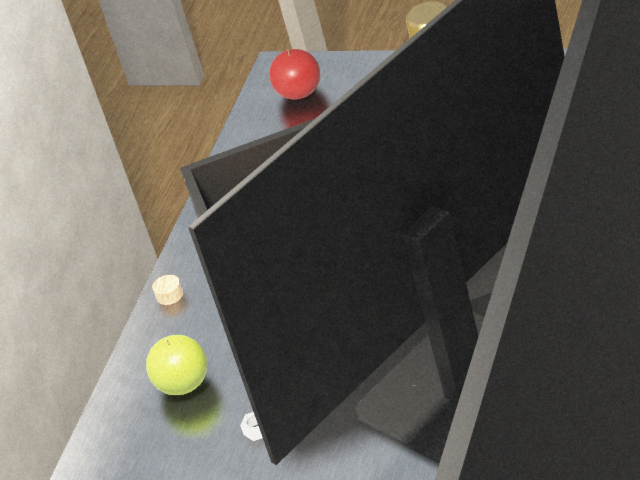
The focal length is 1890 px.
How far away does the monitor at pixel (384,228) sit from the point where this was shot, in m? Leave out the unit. 2.12
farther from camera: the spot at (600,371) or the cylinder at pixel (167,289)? cylinder at pixel (167,289)
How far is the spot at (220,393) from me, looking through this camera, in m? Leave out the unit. 2.43
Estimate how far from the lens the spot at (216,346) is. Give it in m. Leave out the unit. 2.50
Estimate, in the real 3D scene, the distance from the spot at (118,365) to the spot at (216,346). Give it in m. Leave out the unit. 0.13
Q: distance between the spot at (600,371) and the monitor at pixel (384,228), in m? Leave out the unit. 0.29
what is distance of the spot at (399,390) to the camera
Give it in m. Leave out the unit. 2.35
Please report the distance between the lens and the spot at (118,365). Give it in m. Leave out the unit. 2.51
